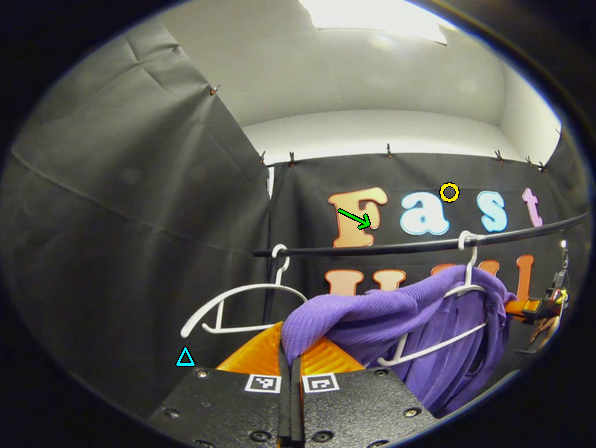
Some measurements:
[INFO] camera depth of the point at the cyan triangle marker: 34cm
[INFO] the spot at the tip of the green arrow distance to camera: 80cm
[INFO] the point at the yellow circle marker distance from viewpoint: 73cm
